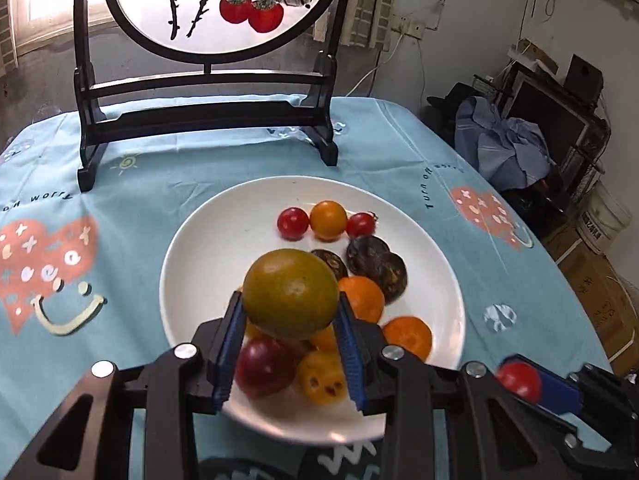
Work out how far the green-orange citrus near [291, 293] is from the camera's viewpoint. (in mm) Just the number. 96
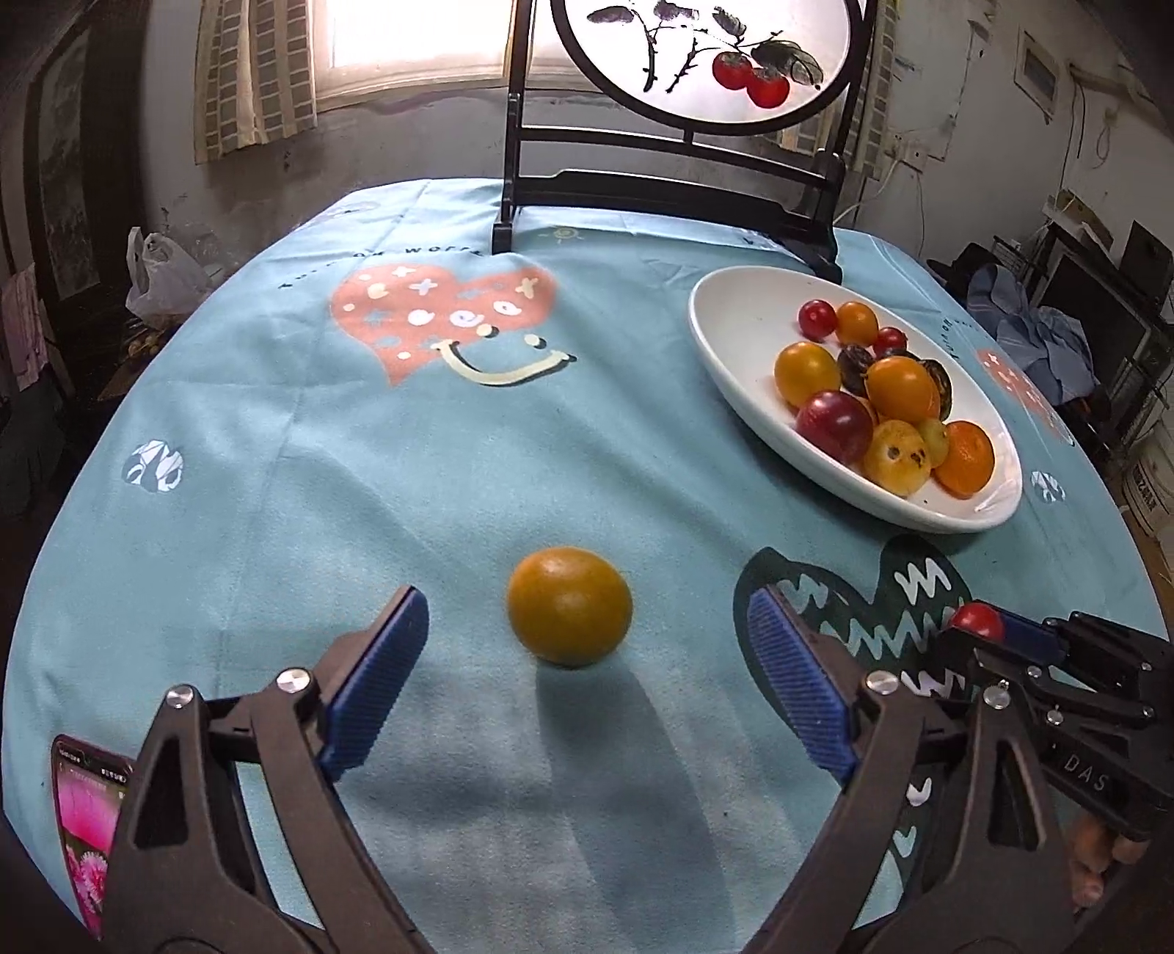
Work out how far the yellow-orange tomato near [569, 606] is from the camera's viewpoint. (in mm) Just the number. 125
